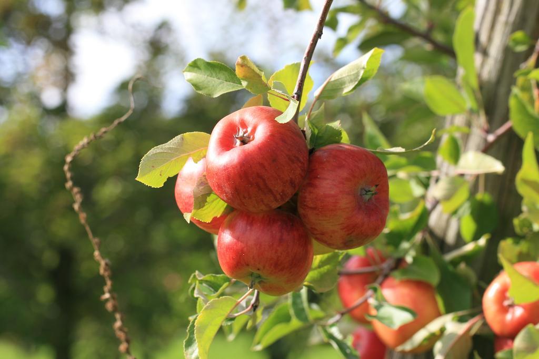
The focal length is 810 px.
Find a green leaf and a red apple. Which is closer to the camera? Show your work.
Green leaf: at (466, 45), depth ≈ 81.2 cm
Red apple: at (255, 159), depth ≈ 51.4 cm
Compare the depths: 51.4 < 81.2
Answer: red apple
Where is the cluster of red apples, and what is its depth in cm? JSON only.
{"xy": [283, 198], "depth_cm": 52.5}
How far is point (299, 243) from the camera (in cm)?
53.6
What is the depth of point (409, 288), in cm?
80.6
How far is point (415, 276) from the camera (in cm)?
78.9
